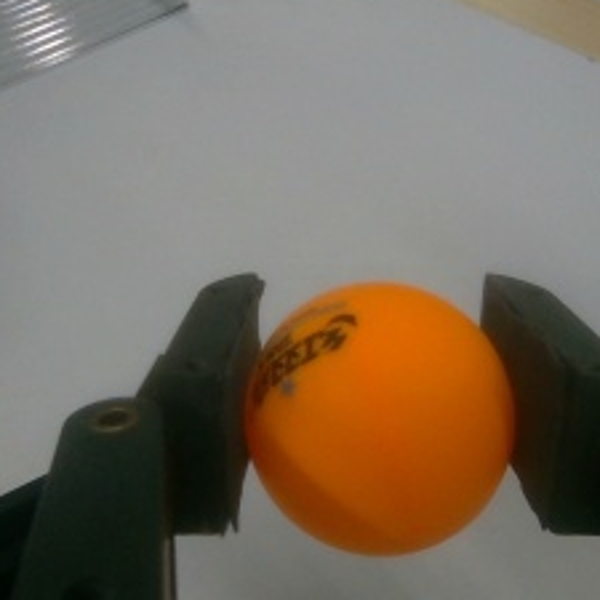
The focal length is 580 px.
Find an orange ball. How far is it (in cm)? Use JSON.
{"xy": [380, 420], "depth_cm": 6.8}
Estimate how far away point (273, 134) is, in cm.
25.8
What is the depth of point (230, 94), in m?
0.277
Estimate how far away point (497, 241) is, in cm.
21.7
